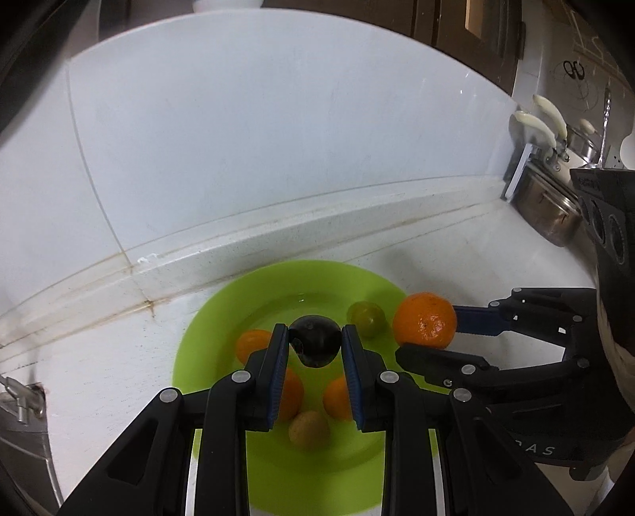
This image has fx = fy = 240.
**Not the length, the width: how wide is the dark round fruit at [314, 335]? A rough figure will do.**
25 mm.

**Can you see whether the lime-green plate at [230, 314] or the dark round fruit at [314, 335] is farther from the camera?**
The lime-green plate.

